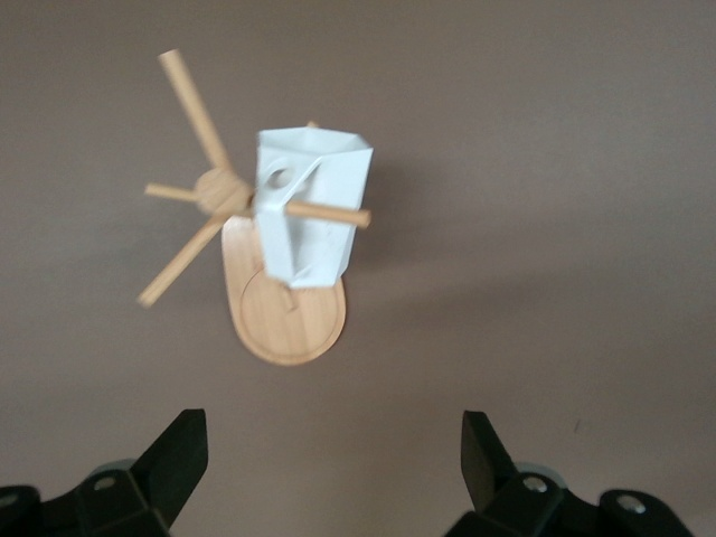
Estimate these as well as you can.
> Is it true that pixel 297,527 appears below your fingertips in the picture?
yes
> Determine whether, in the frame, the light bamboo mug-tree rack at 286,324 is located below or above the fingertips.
above
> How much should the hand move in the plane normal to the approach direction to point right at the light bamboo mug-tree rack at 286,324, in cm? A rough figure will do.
8 cm to the left, 3 cm down
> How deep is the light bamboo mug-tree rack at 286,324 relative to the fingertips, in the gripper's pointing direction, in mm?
around 366 mm
